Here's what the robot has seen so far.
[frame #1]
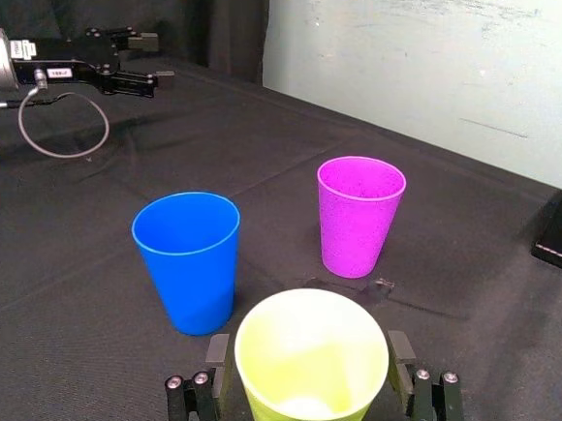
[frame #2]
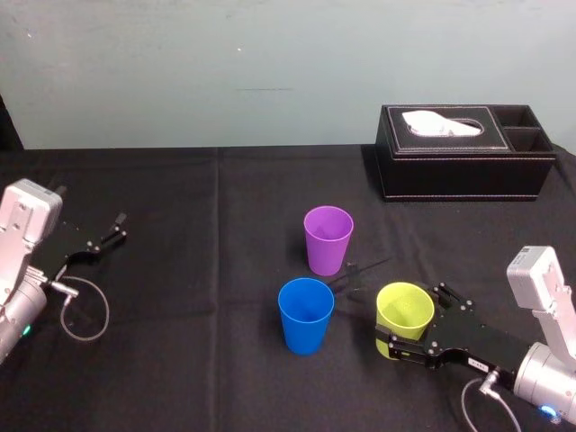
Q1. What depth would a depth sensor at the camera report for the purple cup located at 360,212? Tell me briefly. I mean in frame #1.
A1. It's roughly 10 in from the lens.

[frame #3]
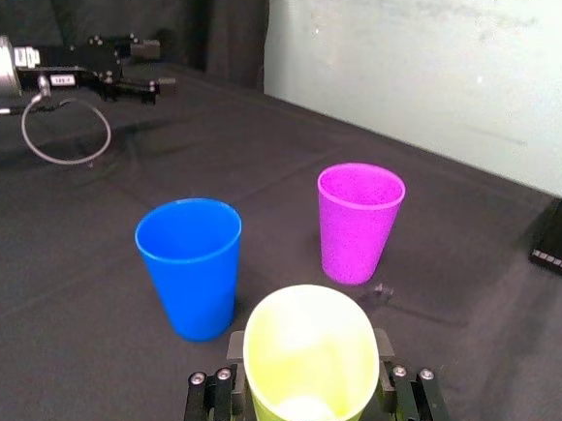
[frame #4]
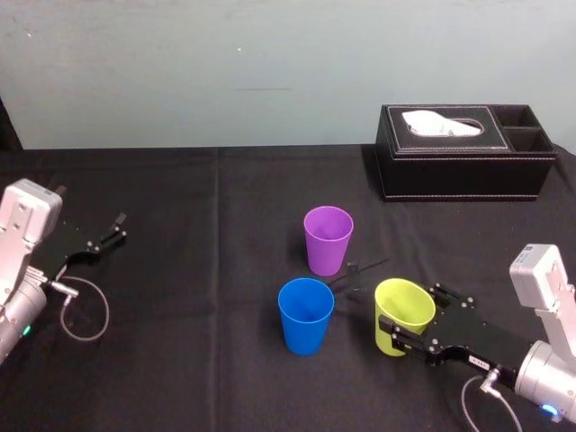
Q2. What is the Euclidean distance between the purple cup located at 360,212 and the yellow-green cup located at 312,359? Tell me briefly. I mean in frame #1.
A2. 4 in or so.

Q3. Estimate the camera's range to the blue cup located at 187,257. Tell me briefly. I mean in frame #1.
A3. 8 in.

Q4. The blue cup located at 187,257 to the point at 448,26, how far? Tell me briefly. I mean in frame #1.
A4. Estimated: 27 in.

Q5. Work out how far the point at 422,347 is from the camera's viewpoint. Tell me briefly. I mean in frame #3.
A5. The camera is 10 in from the point at 422,347.

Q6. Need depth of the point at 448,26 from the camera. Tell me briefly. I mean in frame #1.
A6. Estimated at 27 in.

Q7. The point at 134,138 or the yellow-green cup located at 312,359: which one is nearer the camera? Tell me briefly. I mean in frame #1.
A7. The yellow-green cup located at 312,359 is closest.

